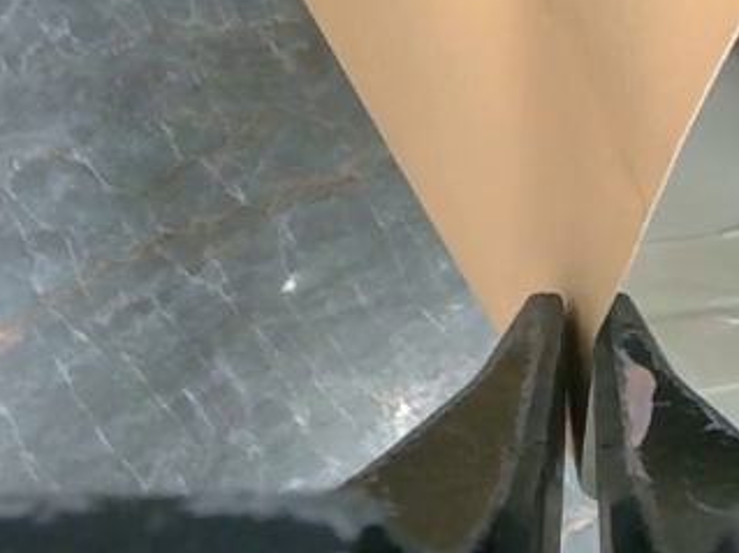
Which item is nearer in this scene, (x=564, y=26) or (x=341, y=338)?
(x=564, y=26)

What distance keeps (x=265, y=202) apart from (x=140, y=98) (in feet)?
0.163

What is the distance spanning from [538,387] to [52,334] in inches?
9.67

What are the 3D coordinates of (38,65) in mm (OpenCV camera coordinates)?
(-95, -63, 319)

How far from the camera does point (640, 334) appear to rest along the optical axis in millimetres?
117

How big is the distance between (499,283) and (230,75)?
0.627 ft

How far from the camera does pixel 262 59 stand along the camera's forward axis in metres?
0.337

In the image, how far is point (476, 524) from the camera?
7.0cm

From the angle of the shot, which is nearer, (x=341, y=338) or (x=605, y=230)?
(x=605, y=230)

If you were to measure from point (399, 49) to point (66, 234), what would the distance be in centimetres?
16.4

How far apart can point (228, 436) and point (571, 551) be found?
0.443 feet

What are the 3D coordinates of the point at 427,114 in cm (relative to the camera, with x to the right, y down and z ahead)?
(1.1, -3.0, 18.5)

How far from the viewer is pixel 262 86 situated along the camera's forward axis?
33.8cm

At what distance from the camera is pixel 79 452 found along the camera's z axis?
0.327 m

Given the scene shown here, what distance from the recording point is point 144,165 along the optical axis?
0.328 meters

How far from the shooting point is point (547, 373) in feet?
0.355

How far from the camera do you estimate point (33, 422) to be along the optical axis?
32.3cm

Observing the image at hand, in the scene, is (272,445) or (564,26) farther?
(272,445)

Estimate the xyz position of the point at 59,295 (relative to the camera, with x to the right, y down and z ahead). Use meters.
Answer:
(-0.088, 0.004, 0.323)

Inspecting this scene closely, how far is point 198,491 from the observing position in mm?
337

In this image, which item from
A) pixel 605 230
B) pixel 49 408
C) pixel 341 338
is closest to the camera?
pixel 605 230

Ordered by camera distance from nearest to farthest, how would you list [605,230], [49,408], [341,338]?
[605,230], [49,408], [341,338]

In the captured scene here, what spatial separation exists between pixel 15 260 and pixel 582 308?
22.5 centimetres
